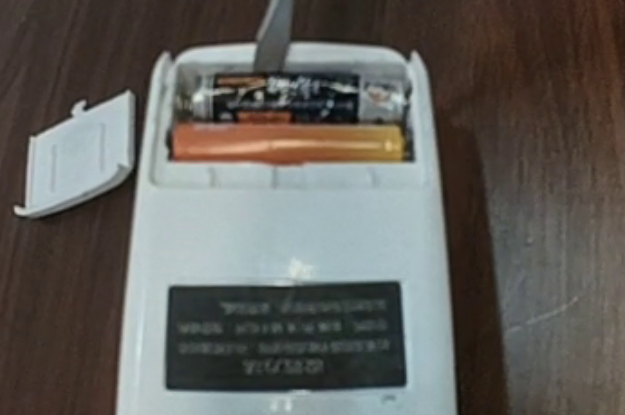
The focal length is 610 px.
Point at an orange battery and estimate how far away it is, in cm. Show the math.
Pixel: (199, 143)
Edges: (172, 142), (403, 145)
Apparent size = √((403 − 172)² + (145 − 142)²) = 231 px
Actual size ≈ 4.2 cm
Distance = focal length × actual size / apparent size = 610 × 4.2 / 231 = 11.1 cm
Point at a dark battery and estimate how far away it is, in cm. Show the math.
Pixel: (228, 98)
Edges: (179, 98), (407, 98)
Apparent size = 407 − 179 = 228 px
Actual size ≈ 4.4 cm
Distance = focal length × actual size / apparent size = 610 × 4.4 / 228 = 11.8 cm
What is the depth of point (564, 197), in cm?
12.0
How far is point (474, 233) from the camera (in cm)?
12.7
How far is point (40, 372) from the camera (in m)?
0.172
